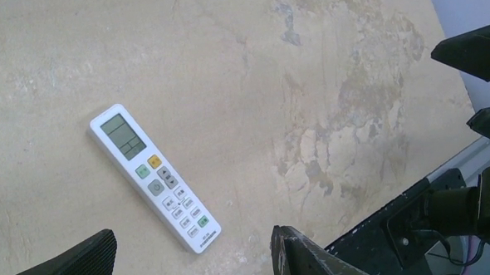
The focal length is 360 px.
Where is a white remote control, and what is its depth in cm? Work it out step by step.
Location: (139, 159)
Endpoints: (101, 114), (209, 245)
Span in pixels = sqrt((209 - 101)^2 + (245 - 114)^2) = 170 px
Real span: about 14.7 cm
Distance from the camera = focal length * real span / span in pixels = 360 * 14.7 / 170 = 31.1 cm
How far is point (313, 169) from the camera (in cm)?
42.3
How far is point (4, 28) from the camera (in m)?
0.292
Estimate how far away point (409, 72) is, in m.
0.547
